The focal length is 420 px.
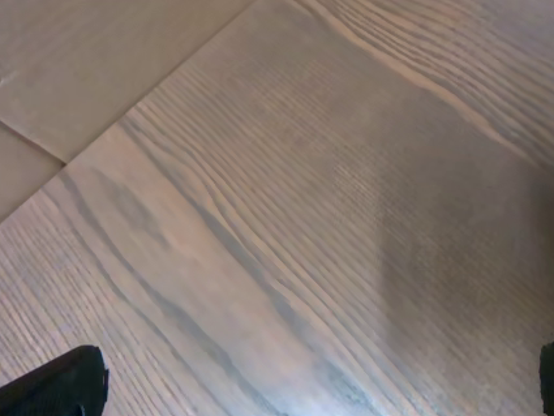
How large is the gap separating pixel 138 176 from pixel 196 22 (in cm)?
15.0

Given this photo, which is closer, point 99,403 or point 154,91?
point 99,403

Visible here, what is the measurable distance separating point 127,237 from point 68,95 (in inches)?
4.96

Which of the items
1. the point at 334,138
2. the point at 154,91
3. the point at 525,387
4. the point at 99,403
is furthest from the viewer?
the point at 154,91

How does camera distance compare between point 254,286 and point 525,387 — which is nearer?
point 525,387

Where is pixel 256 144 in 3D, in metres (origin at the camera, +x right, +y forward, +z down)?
(-0.016, 0.351, -0.052)

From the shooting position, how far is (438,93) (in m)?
0.320

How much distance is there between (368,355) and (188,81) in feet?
0.930

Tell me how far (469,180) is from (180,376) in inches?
9.53

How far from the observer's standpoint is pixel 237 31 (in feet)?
1.331

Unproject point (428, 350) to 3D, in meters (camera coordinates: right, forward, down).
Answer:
(0.094, 0.253, 0.089)

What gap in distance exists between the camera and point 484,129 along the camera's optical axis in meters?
0.298

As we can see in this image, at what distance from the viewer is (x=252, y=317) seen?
0.296 meters

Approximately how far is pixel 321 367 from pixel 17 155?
0.295 m

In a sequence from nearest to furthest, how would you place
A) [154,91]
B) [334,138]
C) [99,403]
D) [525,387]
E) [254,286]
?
[99,403] → [525,387] → [254,286] → [334,138] → [154,91]

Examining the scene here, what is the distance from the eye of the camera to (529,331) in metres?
0.239

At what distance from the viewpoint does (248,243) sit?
31.8 cm

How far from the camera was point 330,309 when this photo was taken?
0.281m

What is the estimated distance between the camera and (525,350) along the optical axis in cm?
23.6

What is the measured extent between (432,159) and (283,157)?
11.5cm

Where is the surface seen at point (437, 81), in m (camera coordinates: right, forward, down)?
(0.128, 0.325, -0.101)

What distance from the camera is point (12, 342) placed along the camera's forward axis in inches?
13.60
